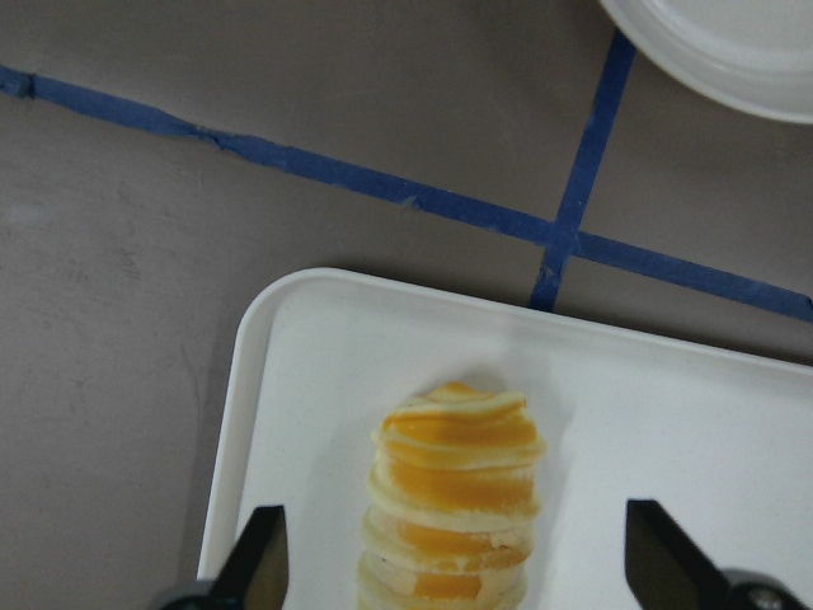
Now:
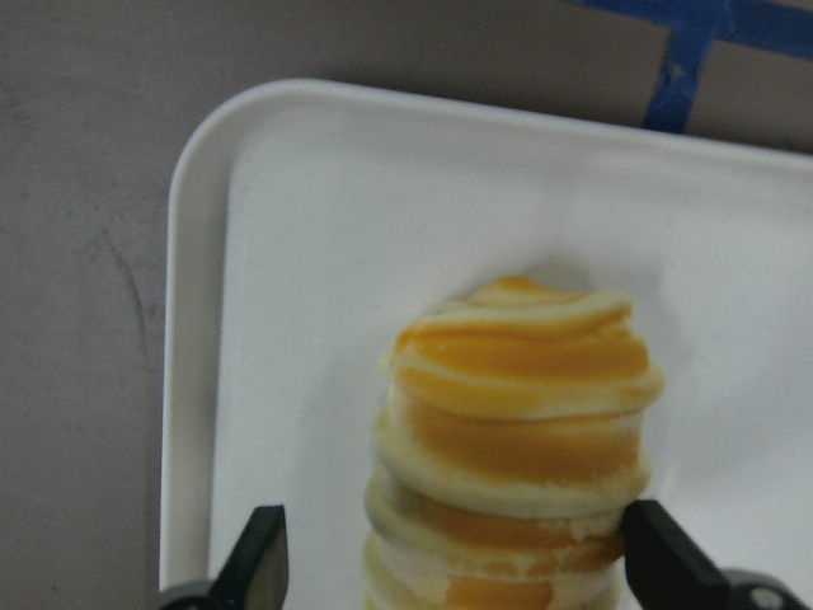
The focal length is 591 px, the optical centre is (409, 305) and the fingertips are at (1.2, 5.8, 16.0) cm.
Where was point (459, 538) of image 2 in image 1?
[422, 546]
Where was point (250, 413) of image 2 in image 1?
[273, 472]
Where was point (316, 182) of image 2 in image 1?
[330, 324]
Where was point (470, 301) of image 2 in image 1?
[428, 398]
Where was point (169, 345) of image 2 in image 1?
[225, 427]
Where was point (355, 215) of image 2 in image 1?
[353, 345]
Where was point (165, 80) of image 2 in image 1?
[233, 256]
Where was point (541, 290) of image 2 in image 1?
[471, 392]
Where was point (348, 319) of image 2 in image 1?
[344, 410]
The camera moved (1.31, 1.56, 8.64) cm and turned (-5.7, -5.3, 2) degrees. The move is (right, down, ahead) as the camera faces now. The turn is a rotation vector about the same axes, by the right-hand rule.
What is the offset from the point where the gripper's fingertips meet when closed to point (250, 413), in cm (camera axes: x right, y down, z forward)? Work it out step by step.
Match in image 1: (273, 472)
Lens distortion: small
Without the rotation = (273, 472) rotated by (5.7, 5.3, -2) degrees = (337, 411)
Parallax in x = 337 − 250 = 87 px
Pixels from centre = 337 − 409 = -72 px
Depth = (focal length × move right − pixels from centre × move ahead) ÷ parallax = (591 × 1.31 − (-72) × 8.64) ÷ 87 = (774.21 − (-622.08)) ÷ 87 = 1396.29 ÷ 87 = 16.0 cm
Right of the camera = (x − centre x) × depth ÷ focal length = (250 − 409) × 16.0 ÷ 591 = -4.3 cm
Down from the camera = (y − centre y) × depth ÷ focal length = (413 − 305) × 16.0 ÷ 591 = 2.9 cm
Offset = (right, down, depth) − fingertips = (-4.3, 2.9, 16.0) − (1.2, 5.8, 16.0) = (-5.5, -2.9, 0.0) cm
Is that point where the fingertips would close? no
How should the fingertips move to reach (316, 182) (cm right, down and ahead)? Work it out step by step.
Match in image 1: (330, 324)
Lens distortion: small
Without the rotation = (330, 324) rotated by (5.7, 5.3, -2) degrees = (385, 267)
Parallax in y = 267 − 182 = 85 px
Pixels from centre = 267 − 305 = -38 px
Depth = (focal length × move down − pixels from centre × move ahead) ÷ parallax = (591 × 1.56 − (-38) × 8.64) ÷ 85 = (921.96 − (-328.32)) ÷ 85 = 1250.28 ÷ 85 = 14.7 cm
Right of the camera = (x − centre x) × depth ÷ focal length = (316 − 409) × 14.7 ÷ 591 = -2.3 cm
Down from the camera = (y − centre y) × depth ÷ focal length = (182 − 305) × 14.7 ÷ 591 = -3.1 cm
Offset = (right, down, depth) − fingertips = (-2.3, -3.1, 14.7) − (1.2, 5.8, 16.0) = (-3.5, -8.9, -1.3) cm
Is that point where the fingertips would close? no
